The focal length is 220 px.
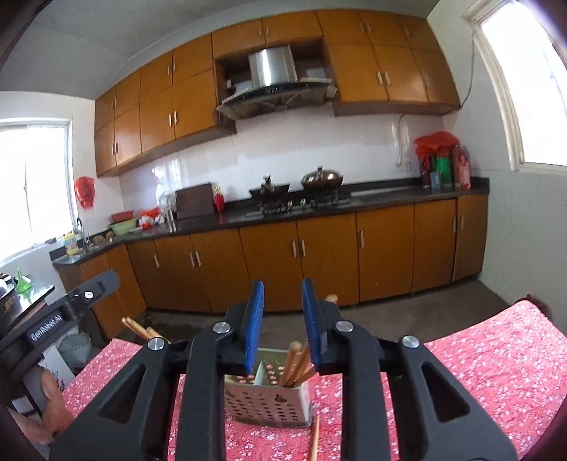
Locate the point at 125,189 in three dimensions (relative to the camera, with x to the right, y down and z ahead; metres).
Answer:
(-1.908, -0.494, 2.121)

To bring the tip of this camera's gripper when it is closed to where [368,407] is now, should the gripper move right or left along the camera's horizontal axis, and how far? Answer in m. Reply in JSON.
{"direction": "right", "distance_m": 0.022}

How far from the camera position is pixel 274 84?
125.0 cm

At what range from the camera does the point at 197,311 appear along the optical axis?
1664mm

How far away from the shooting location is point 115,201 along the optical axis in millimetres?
2020

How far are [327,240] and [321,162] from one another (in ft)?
2.54

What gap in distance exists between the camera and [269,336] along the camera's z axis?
4.430ft

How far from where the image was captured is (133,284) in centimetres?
161.5

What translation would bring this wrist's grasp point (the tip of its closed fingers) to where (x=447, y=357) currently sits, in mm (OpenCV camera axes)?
(326, 215, 156)

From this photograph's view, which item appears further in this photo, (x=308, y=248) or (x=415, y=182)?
(x=415, y=182)

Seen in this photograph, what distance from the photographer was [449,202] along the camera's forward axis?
1.18 metres

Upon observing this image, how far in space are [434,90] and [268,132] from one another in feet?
4.92

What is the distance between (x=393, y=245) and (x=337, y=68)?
132.9cm

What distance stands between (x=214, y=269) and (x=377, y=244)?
3.728ft

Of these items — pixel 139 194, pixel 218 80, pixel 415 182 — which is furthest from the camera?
pixel 139 194

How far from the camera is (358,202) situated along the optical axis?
137.1 centimetres

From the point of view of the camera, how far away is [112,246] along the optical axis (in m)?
1.44

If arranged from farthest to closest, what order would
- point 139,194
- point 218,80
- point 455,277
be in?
1. point 139,194
2. point 218,80
3. point 455,277

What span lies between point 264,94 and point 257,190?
696mm

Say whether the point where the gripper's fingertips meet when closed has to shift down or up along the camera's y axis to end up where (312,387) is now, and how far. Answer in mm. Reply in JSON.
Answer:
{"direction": "down", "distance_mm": 247}

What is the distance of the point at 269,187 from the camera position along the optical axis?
4.757 ft

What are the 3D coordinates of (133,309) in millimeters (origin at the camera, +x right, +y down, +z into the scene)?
(-1355, 713, 1543)

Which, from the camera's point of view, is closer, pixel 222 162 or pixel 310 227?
pixel 310 227

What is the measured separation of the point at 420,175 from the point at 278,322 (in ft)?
5.77

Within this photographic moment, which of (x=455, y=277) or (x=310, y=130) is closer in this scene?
(x=455, y=277)

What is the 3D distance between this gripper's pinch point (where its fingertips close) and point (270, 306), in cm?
150.1

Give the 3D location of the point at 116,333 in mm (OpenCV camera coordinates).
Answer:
(-1389, 853, 1277)
